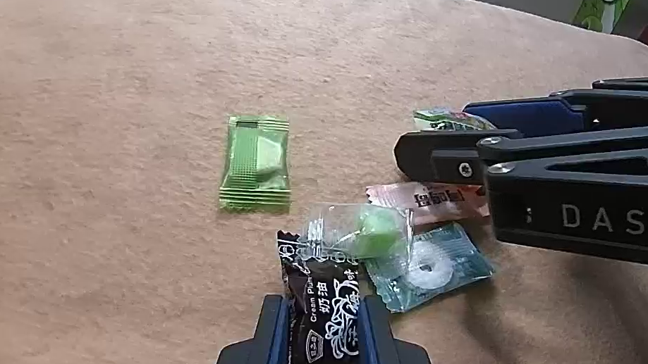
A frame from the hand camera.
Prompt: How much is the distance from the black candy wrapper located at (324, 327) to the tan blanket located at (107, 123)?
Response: 12.1cm.

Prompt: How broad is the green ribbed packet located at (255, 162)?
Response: 2.3cm.

